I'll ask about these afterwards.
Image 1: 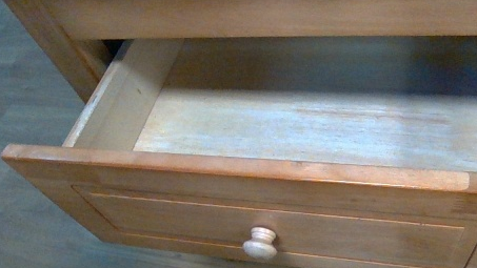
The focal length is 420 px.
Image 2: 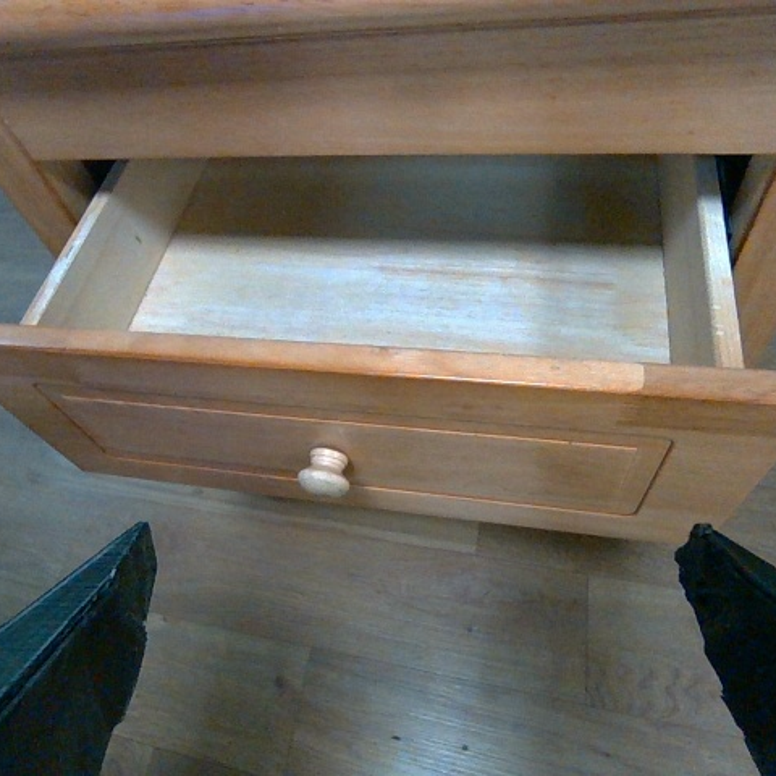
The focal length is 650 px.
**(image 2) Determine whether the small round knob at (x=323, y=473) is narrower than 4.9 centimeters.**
yes

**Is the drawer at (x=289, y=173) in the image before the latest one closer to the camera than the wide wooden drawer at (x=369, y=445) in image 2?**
yes

